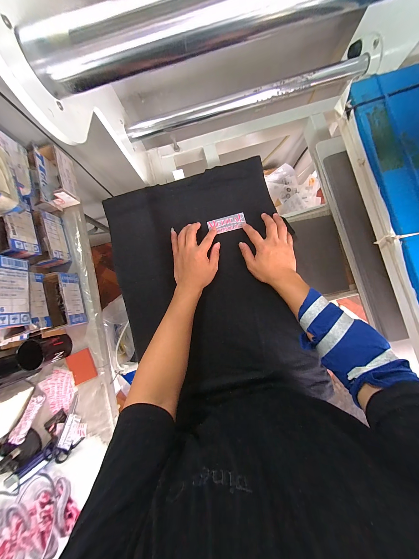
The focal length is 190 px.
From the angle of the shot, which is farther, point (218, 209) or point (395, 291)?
point (218, 209)

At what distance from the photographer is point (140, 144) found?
0.596m

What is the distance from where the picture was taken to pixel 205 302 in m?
0.450

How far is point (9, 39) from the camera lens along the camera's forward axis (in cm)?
16.0

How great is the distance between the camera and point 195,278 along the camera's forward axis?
411mm

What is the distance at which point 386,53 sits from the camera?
1.287 ft

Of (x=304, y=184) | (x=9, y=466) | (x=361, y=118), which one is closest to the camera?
(x=361, y=118)

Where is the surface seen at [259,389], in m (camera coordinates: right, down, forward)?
(0.108, 0.238, 0.418)

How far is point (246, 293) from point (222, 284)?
0.195ft

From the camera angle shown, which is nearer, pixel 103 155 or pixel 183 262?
pixel 183 262

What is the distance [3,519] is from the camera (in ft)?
1.897

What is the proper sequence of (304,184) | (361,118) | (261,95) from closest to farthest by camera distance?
(361,118) → (261,95) → (304,184)

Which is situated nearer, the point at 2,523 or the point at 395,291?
the point at 395,291

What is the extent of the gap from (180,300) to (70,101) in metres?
0.325

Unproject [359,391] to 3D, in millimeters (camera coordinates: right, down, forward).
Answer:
(223, 165, 287)

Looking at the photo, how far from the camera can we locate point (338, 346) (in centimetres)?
30.7

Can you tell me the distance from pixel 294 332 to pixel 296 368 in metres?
0.079

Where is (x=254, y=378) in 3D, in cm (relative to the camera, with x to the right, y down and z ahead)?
(9.9, 22.0, 42.9)

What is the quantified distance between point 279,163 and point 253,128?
489mm

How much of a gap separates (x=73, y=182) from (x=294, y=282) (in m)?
0.728

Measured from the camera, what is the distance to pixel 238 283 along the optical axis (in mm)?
450

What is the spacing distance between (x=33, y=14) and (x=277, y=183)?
3.349 feet

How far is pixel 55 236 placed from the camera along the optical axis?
59.1 centimetres
